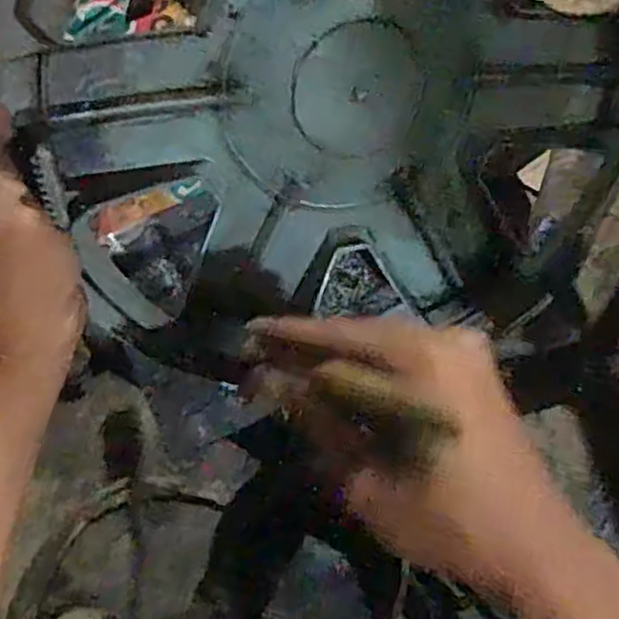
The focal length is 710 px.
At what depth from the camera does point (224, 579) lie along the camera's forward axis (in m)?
0.815

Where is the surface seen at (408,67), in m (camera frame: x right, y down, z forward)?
(0.055, -0.134, 0.379)

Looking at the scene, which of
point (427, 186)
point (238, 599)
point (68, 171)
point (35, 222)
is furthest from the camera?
point (238, 599)

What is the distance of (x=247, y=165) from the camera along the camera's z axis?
1.229 feet

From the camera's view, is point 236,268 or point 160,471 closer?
point 236,268

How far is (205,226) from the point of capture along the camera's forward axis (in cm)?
37.6

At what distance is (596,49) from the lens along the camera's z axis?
1.272 ft

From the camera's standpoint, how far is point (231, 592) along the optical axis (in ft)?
2.659

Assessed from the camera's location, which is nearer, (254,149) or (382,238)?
(254,149)

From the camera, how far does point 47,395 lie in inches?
12.88

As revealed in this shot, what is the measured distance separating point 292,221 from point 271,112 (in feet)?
0.219

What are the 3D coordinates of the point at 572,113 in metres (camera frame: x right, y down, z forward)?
(0.156, -0.117, 0.412)

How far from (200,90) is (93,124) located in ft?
0.182

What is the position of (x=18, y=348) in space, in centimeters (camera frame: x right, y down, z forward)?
(-12.4, 1.5, 30.7)

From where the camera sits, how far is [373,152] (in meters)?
0.401

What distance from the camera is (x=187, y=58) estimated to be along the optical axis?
0.331 metres

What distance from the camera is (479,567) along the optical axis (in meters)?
0.288

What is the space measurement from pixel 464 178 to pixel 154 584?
0.600 metres

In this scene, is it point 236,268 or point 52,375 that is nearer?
point 52,375

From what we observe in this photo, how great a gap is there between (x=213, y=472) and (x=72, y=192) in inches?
22.70

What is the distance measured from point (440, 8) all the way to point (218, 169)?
0.146 meters

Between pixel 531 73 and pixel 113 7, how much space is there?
235 mm

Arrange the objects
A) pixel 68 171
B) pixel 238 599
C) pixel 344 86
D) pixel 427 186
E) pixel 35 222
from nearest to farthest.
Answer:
pixel 35 222 → pixel 68 171 → pixel 344 86 → pixel 427 186 → pixel 238 599
